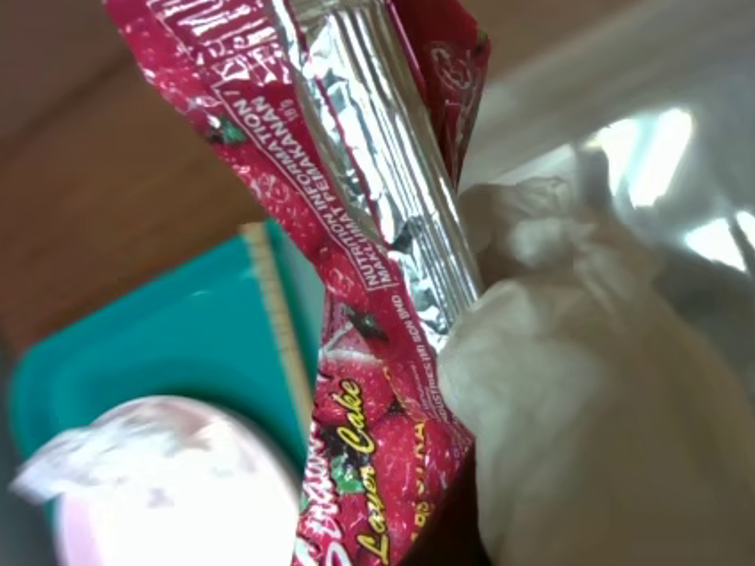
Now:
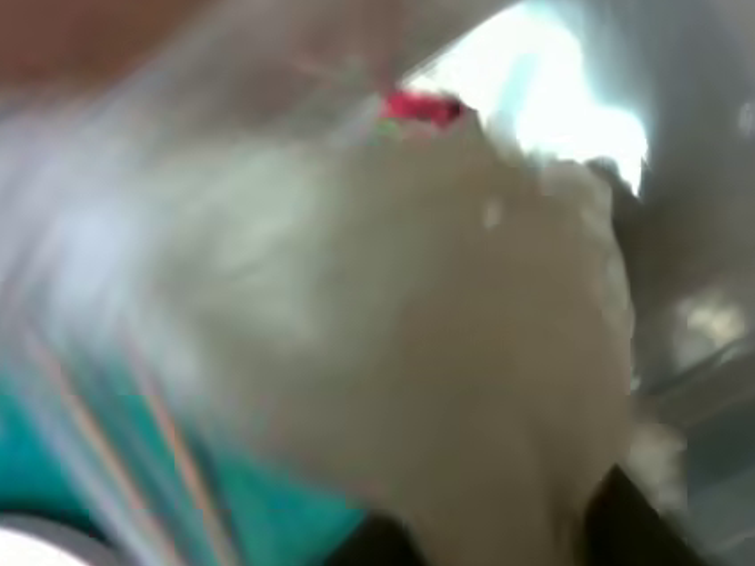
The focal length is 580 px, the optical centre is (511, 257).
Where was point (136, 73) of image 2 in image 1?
hidden
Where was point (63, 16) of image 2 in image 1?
hidden
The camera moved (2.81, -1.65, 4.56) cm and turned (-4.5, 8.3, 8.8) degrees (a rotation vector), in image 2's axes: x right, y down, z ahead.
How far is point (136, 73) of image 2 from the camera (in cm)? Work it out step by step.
Match in image 1: hidden, so can't triangulate
Depth ≈ 24.1 cm
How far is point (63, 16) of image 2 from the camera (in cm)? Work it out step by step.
Match in image 1: hidden, so can't triangulate
Depth ≈ 24.0 cm
